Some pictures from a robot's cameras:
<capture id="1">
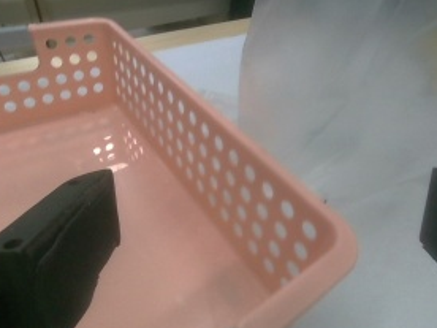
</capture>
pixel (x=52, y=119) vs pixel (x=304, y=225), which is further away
Between pixel (x=52, y=119) and pixel (x=304, y=225), the object deeper in the scene is pixel (x=52, y=119).

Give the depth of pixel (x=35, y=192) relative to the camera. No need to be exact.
From where the picture was taken, pixel (x=35, y=192) is about 26 cm away.

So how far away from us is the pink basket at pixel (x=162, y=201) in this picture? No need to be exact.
From the look of it, the pink basket at pixel (x=162, y=201) is 26 cm from the camera.

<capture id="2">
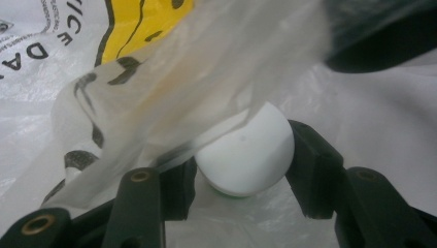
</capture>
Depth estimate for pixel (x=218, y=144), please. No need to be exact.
In camera coordinates, pixel (x=218, y=144) has a depth of 7 cm.

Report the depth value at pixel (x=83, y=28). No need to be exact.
In this image, the depth of pixel (x=83, y=28) is roughly 17 cm.

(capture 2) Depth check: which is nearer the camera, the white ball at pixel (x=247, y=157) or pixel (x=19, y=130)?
Between the white ball at pixel (x=247, y=157) and pixel (x=19, y=130), the one more in the foreground is the white ball at pixel (x=247, y=157).

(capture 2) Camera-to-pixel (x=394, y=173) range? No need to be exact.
The range from the camera to pixel (x=394, y=173) is 15 cm.

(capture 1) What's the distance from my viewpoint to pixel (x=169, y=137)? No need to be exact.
The z-distance from the camera to pixel (x=169, y=137) is 26 cm.

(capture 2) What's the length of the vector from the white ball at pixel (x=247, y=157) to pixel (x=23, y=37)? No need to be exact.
The real-world distance between the white ball at pixel (x=247, y=157) and pixel (x=23, y=37) is approximately 20 cm.

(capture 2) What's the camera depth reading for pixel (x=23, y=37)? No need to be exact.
The camera's distance to pixel (x=23, y=37) comes out to 17 cm.

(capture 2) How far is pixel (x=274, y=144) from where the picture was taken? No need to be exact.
Pixel (x=274, y=144) lies at roughly 7 cm from the camera.

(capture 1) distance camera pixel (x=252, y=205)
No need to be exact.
The z-distance from the camera to pixel (x=252, y=205) is 19 cm.

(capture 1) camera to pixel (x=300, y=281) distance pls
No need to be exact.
The camera sees pixel (x=300, y=281) at a depth of 12 cm.

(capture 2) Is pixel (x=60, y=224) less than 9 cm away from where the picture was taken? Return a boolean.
True

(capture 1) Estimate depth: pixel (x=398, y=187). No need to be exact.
The camera is separated from pixel (x=398, y=187) by 28 cm.

